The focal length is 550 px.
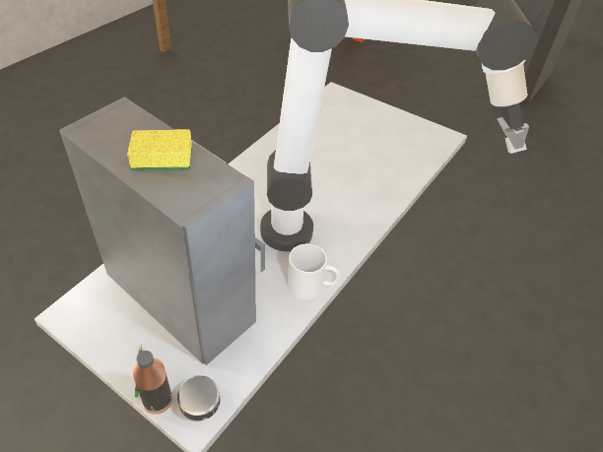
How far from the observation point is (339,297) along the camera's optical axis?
2238 millimetres

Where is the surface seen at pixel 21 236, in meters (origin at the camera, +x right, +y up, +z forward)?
(-1.261, -0.050, 2.362)

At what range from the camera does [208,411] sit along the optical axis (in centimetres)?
106.6

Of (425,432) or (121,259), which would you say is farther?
(425,432)

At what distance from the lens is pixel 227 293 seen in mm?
1071

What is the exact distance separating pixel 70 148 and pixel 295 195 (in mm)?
505

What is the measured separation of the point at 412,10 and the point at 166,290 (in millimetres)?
708

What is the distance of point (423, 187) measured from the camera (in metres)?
1.596

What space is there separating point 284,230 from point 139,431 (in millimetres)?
949

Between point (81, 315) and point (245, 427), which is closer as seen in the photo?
point (81, 315)

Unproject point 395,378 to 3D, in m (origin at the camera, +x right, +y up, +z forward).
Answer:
(0.335, -0.550, 2.009)

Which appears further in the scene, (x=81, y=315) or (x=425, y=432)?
(x=425, y=432)

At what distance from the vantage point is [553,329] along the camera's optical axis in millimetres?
2198

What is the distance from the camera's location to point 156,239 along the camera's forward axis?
95.8cm

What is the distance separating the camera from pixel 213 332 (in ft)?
3.647

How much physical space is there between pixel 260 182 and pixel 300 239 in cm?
27.3

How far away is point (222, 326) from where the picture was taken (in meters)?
1.129

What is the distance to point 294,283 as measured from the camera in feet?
4.184

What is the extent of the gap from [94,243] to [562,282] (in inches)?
78.64

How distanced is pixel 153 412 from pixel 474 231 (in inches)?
72.34

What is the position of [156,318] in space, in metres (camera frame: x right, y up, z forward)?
(-0.333, -0.213, 1.229)
